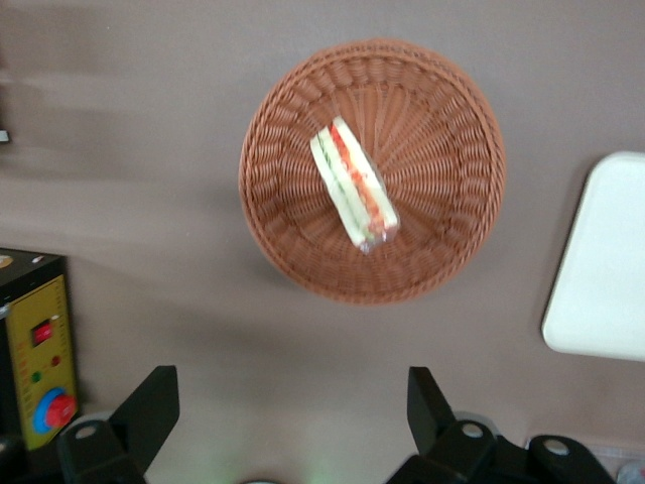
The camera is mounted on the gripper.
- Tell me how much farther the gripper must advance to line up with the round reddish-brown basket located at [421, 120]. Roughly is fine. Say it as you would aloud.
- thirty-one centimetres
- how far is the round reddish-brown basket off the gripper line vertically in the hand cam
Roughly is fine. Say it as you would aloud.
- fifteen centimetres up
- In which lateral direction, left or right, does the round reddish-brown basket sit relative to the gripper?
- right
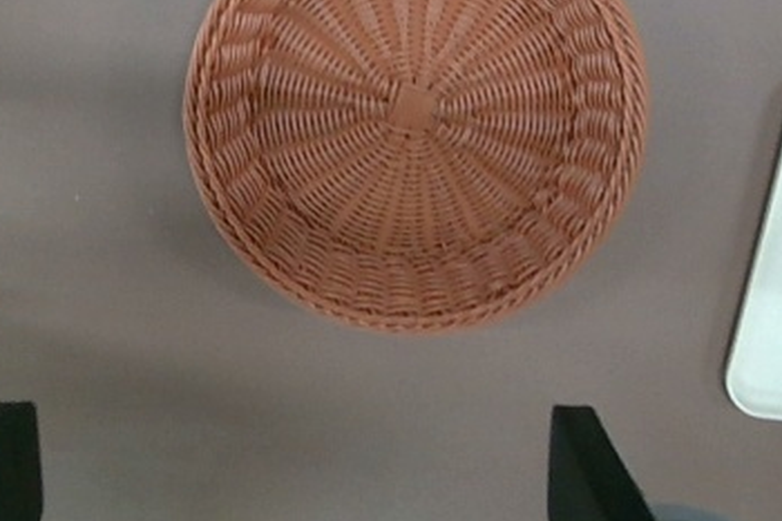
- Tell me how much farther the gripper must advance to line up with the round reddish-brown basket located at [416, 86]. Roughly is fine. Say it as you would aloud.
- forty-four centimetres
- how far is the round reddish-brown basket off the gripper line vertically in the hand cam
Roughly is fine. Say it as you would aloud.
- two centimetres up
- In which lateral direction, left or right, does the round reddish-brown basket sit relative to the gripper?
- right
